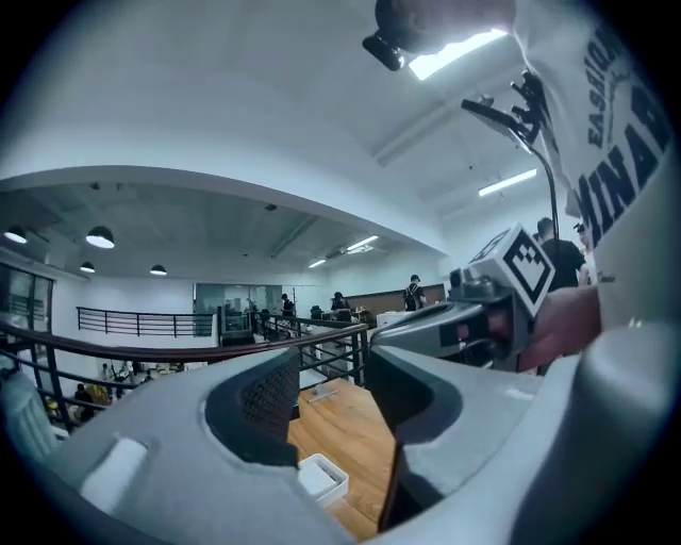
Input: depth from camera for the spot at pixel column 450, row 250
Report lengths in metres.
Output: About 3.93 metres
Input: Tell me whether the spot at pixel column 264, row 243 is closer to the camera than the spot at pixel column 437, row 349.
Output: No
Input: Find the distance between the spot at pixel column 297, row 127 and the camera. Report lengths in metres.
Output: About 1.49 metres
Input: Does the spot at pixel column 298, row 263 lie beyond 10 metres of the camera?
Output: No
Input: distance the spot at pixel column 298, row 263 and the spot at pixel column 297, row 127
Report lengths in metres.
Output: About 5.15 metres
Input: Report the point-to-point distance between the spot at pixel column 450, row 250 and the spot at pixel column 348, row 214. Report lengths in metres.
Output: About 3.79 metres
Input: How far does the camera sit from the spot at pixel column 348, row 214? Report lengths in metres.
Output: About 1.67 metres
